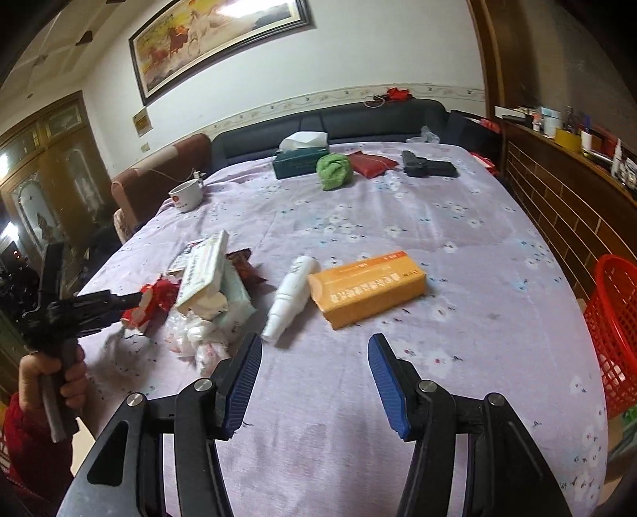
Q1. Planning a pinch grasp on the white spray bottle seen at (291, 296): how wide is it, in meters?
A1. ~0.029 m

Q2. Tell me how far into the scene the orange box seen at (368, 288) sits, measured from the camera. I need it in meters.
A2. ~0.212 m

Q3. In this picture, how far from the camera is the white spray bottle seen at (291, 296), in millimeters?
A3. ~223 mm

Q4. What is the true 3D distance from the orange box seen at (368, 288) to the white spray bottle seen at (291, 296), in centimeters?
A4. ~7.0 cm

